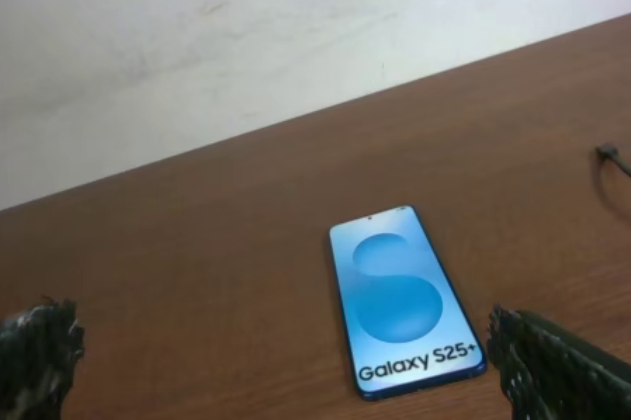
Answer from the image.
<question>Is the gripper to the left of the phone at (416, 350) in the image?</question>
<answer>Yes.</answer>
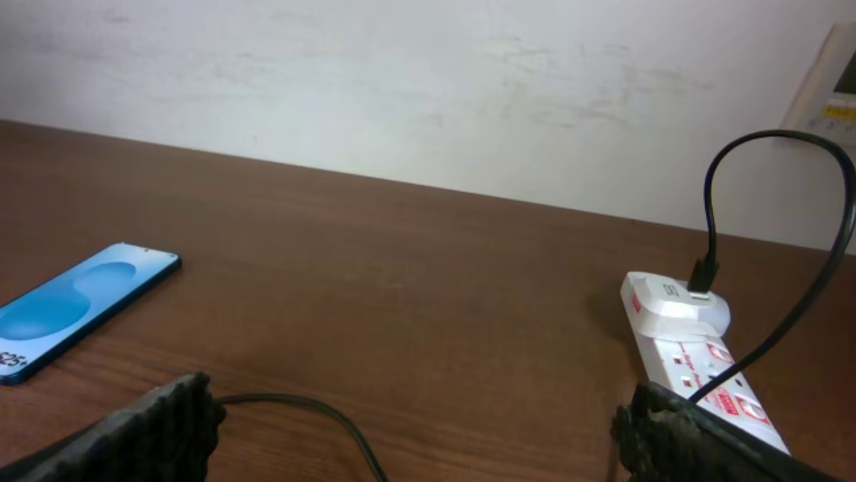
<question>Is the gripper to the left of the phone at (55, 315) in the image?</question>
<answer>No.</answer>
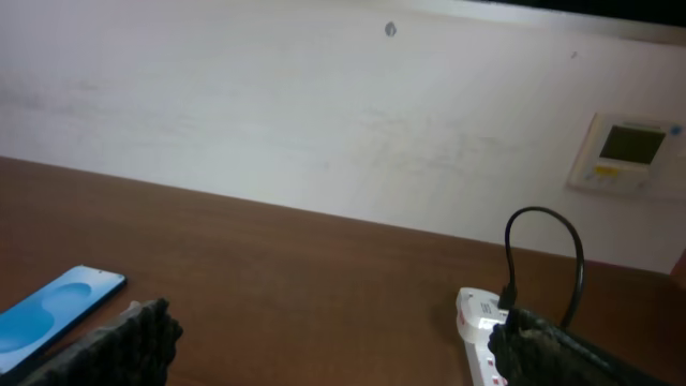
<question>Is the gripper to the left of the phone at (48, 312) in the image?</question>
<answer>No.</answer>
